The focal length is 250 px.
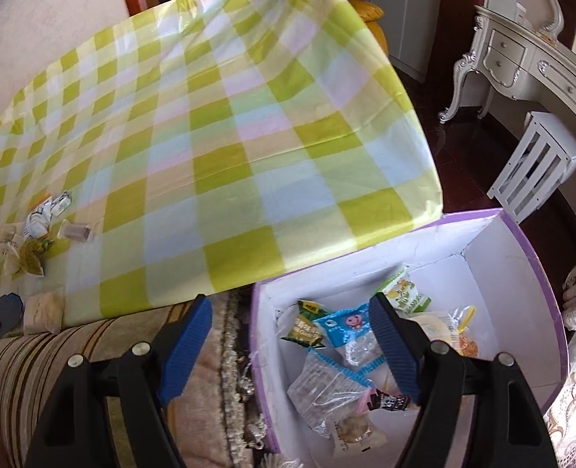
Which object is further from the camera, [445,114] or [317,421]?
[445,114]

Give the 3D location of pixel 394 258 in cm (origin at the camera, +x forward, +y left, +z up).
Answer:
(26.7, -12.0, -2.8)

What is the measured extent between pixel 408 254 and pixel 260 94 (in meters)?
0.272

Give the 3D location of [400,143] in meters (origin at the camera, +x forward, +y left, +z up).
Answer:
(0.214, -0.107, 0.086)

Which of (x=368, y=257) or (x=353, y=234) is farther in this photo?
(x=368, y=257)

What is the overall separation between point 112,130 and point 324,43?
1.134 feet

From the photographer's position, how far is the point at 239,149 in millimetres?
246

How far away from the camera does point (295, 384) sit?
0.708ft

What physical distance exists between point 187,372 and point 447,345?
0.095m

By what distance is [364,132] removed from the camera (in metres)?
0.236

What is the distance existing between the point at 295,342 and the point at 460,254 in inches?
10.47

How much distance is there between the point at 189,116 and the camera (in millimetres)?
293

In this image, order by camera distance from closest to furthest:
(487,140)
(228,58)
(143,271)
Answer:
(143,271), (228,58), (487,140)

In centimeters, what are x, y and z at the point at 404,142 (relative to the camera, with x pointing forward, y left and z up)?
(20.9, -11.0, 8.7)

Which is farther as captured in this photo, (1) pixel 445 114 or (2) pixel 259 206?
(1) pixel 445 114

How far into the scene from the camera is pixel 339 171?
0.221 meters

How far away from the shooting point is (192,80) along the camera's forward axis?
34.0cm

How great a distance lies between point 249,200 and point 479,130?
1717 mm

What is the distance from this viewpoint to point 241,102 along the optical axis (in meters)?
0.292

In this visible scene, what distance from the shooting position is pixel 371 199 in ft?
0.668

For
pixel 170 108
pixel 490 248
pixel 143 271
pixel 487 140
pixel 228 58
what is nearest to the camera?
pixel 143 271

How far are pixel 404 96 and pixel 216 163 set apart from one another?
7.85 inches

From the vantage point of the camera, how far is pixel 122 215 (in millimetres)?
218
